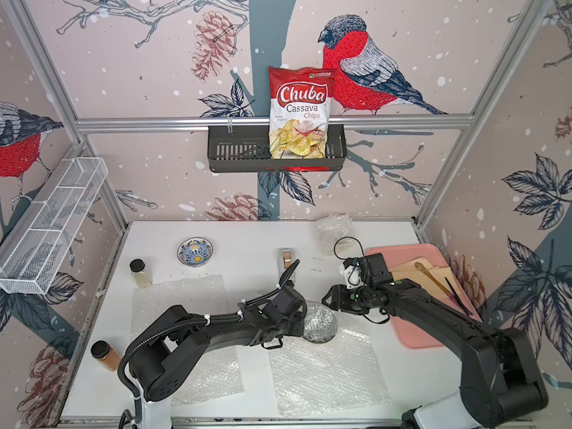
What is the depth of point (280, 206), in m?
1.227
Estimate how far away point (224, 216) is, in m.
1.262
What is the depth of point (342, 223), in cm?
110.6
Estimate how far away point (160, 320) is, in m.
0.516
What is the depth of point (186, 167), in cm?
109.7
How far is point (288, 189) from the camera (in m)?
1.178
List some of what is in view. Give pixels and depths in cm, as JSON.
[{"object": "glass jar black lid", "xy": [142, 280], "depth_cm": 102.1}, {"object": "gold spoon", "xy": [418, 265], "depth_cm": 107.9}, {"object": "blue yellow patterned bowl", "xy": [193, 252], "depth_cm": 111.9}]
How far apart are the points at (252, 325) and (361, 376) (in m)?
0.410
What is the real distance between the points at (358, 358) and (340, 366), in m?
0.058
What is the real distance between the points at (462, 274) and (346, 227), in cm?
39.9
